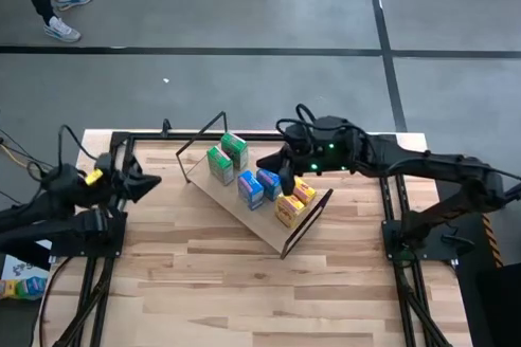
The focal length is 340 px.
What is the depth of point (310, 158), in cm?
70.3
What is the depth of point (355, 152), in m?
0.651
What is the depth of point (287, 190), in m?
0.686
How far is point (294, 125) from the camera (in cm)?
69.4
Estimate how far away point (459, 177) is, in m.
0.643
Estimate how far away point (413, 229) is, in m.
0.887
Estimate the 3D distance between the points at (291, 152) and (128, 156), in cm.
38.9
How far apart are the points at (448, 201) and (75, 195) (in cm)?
83.9
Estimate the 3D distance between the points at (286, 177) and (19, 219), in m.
0.613
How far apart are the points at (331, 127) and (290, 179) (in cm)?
12.6
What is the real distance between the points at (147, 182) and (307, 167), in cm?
35.2
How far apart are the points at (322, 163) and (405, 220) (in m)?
0.381
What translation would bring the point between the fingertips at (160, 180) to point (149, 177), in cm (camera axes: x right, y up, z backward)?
-2.4, 0.7, -0.1
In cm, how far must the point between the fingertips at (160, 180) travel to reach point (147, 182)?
2.8
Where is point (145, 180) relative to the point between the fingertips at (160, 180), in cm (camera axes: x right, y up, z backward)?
-3.2, 0.0, 0.7
